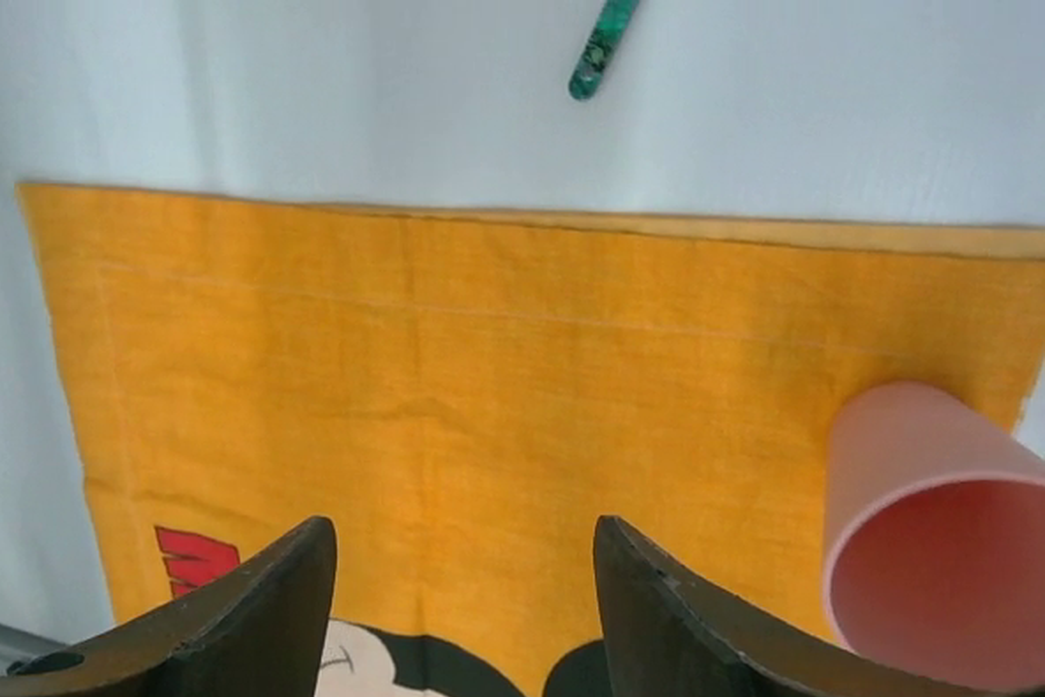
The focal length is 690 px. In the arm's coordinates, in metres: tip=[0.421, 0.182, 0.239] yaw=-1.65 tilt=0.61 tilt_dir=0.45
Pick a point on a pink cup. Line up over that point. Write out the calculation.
Pink cup: pixel (931, 537)
Spot straight below the gripper: (614, 325)
Gap right in the image ≈ 0.149 m
Gap up in the image ≈ -0.075 m
Image right, in the arm's axes = (cos(yaw), sin(yaw)) = (cos(-1.65), sin(-1.65)) = (-0.079, -0.997)
Image up, in the arm's axes = (-sin(yaw), cos(yaw)) = (0.997, -0.079)
Move = gap right × image right + gap up × image up = 0.149 × (-0.079, -0.997) + (-0.075) × (0.997, -0.079) = (-0.087, -0.143) m
Goal = tip + move = (0.421, 0.182) + (-0.087, -0.143) = (0.334, 0.039) m
Length of the move = √((-0.087)² + (-0.143)²) = 0.167 m
Lined up before moving (within 0.02 m)? 0.167 ≥ 0.02, so no
